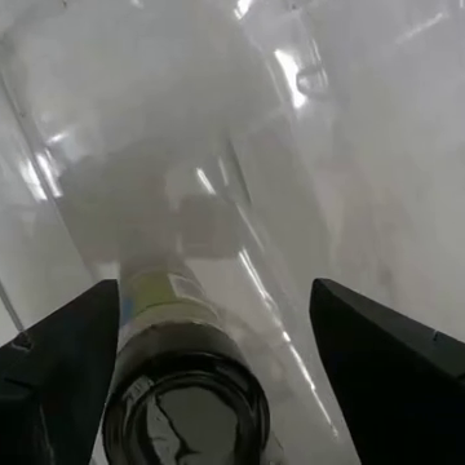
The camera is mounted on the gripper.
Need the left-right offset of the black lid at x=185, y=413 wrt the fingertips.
Left: 0.4 inches.

